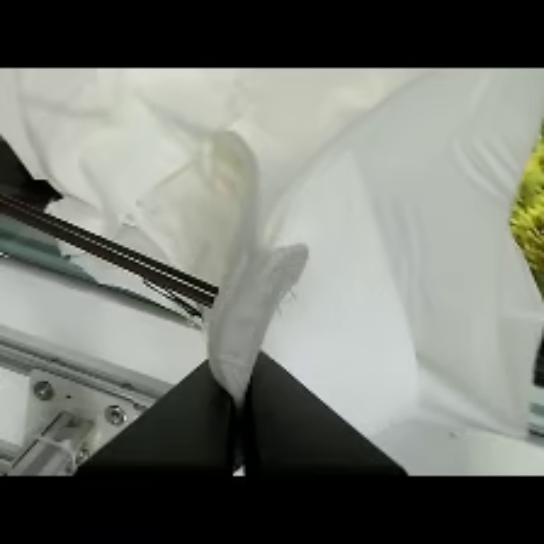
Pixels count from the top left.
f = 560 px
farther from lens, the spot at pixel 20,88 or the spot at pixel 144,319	the spot at pixel 144,319
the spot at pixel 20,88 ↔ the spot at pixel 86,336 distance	22 centimetres
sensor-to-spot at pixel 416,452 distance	47 centimetres
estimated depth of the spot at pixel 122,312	50 centimetres
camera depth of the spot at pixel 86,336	52 centimetres
